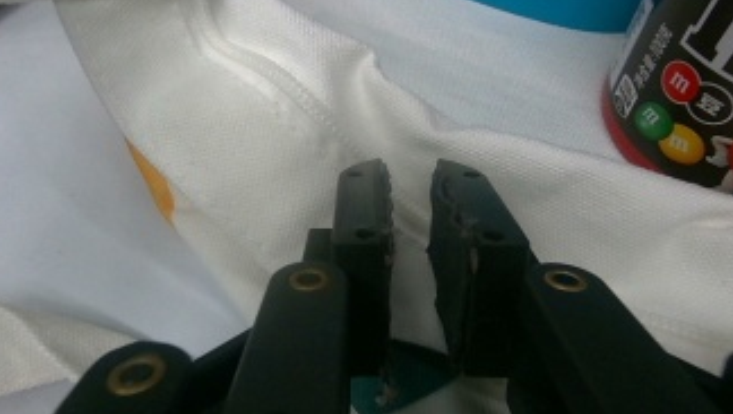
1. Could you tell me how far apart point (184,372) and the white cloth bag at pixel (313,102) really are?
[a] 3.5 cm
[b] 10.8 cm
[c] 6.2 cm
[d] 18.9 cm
[c] 6.2 cm
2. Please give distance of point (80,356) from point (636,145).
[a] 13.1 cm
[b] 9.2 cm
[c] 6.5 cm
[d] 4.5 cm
[a] 13.1 cm
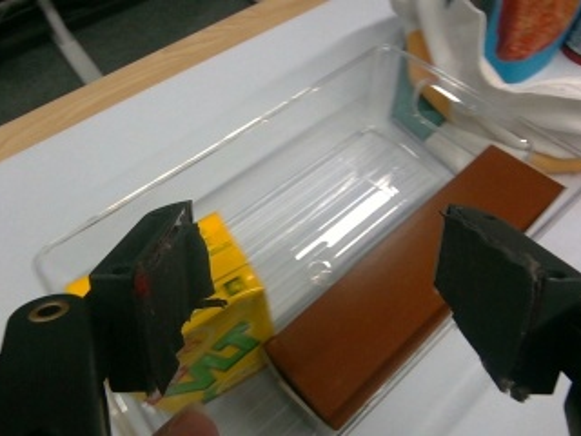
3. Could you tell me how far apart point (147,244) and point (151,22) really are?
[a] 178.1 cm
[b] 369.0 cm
[a] 178.1 cm
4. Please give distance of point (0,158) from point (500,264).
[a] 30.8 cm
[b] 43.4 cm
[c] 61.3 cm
[b] 43.4 cm
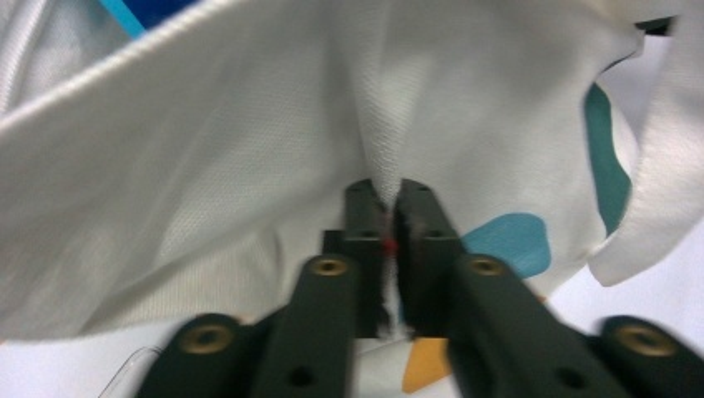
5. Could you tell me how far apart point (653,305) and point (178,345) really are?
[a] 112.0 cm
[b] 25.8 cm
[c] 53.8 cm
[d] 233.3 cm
[b] 25.8 cm
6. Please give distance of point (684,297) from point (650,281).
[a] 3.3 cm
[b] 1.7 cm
[b] 1.7 cm
